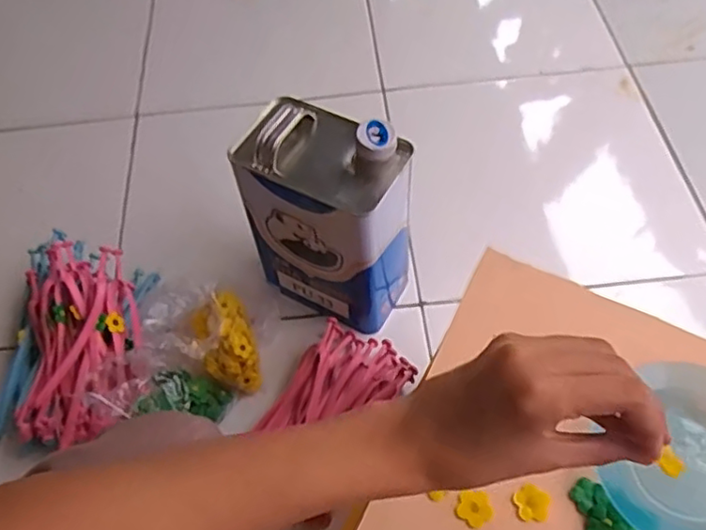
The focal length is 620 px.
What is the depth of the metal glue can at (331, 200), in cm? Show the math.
Endpoints: (322, 108), (322, 313)
Real span ≈ 23.1 cm
Span in pixels = 313 − 108 = 205 px
Distance from the camera = focal length × real span / span in pixels = 620 × 23.1 / 205 = 69.9 cm
